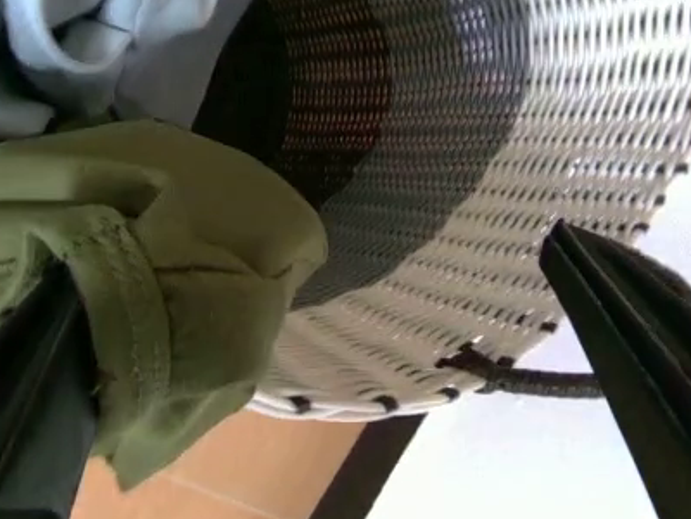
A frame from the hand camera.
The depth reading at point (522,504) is 72 cm.
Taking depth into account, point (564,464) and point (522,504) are 7 cm apart.
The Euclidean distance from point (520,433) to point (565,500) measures 10 cm.
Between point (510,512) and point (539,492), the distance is 5 cm.
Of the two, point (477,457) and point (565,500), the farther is point (477,457).
